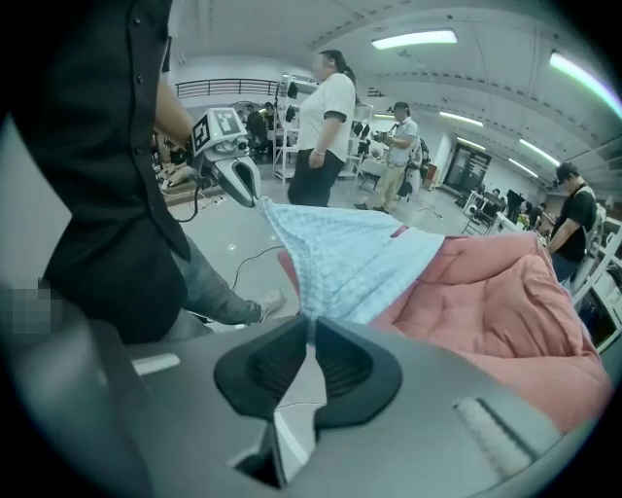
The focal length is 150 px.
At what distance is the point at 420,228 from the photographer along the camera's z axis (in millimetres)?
2006

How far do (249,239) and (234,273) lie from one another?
1.379ft

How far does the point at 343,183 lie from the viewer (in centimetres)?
326.7

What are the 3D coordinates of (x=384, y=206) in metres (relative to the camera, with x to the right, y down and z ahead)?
(1.147, -0.616, 2.232)

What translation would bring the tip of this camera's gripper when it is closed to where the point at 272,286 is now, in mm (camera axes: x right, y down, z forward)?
(-304, 261, 936)

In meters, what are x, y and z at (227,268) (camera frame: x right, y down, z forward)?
(-0.708, 0.202, 1.088)

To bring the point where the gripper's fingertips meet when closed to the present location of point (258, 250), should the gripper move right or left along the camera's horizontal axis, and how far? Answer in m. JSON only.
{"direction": "left", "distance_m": 0.508}

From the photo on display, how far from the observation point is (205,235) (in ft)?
4.45

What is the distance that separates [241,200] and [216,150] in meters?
0.10

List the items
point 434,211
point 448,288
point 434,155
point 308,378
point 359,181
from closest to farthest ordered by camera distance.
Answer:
point 448,288 → point 308,378 → point 434,211 → point 359,181 → point 434,155

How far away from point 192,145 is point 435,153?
7092 millimetres

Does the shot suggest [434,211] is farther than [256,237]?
Yes

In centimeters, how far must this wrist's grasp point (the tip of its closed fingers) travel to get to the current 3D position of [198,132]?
31.9

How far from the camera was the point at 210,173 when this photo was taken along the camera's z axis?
9.32 inches

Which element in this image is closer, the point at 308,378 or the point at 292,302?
the point at 308,378

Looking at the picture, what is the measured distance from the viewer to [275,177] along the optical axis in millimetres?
3024

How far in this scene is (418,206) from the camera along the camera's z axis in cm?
280.7

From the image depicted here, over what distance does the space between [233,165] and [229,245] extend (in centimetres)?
125.6

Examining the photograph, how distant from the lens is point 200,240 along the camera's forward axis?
50.86 inches

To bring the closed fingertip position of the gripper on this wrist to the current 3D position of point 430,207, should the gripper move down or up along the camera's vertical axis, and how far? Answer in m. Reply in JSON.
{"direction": "up", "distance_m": 0.933}

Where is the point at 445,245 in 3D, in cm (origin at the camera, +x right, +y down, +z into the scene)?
(54.6, 0.6, 49.0)

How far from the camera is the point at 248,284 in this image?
102.5 cm

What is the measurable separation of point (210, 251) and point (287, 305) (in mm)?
903

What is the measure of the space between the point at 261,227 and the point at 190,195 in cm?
155.5

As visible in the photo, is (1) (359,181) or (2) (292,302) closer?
(2) (292,302)

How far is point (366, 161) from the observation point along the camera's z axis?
8.568 ft

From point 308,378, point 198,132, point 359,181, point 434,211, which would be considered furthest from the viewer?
point 359,181
